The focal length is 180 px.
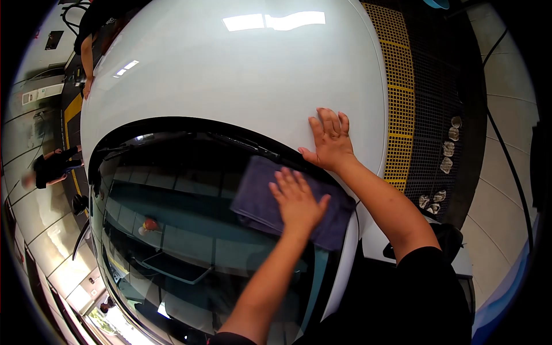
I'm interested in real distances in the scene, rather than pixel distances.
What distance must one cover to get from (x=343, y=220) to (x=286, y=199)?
174mm

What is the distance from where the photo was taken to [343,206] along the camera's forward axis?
1.457 ft

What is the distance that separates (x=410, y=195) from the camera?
1.285 metres

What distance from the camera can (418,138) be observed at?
3.668 feet

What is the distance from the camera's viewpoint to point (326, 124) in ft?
1.205

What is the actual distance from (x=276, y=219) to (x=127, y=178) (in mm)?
1191

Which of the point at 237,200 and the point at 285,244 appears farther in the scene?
the point at 237,200

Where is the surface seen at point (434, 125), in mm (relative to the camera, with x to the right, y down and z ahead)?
(1383, -369, 1020)

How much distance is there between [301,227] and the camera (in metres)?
0.396

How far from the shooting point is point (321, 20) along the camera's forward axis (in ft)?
1.748

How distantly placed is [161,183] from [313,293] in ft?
3.800

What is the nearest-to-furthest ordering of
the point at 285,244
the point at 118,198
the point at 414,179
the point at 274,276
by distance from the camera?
the point at 274,276 < the point at 285,244 < the point at 118,198 < the point at 414,179

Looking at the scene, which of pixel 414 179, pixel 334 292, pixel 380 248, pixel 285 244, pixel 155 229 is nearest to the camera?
pixel 285 244

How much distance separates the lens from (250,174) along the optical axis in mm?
442

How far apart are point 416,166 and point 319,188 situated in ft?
4.498

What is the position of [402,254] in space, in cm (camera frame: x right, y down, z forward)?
(21.5, 14.3, 21.1)

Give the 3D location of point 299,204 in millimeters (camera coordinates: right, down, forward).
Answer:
(63, 87, 424)

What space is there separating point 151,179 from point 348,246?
1.261 metres

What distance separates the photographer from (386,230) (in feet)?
0.876

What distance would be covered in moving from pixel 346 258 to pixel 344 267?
0.093ft

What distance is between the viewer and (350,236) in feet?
1.472

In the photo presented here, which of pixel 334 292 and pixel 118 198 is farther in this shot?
pixel 118 198

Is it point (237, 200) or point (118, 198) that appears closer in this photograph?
point (237, 200)
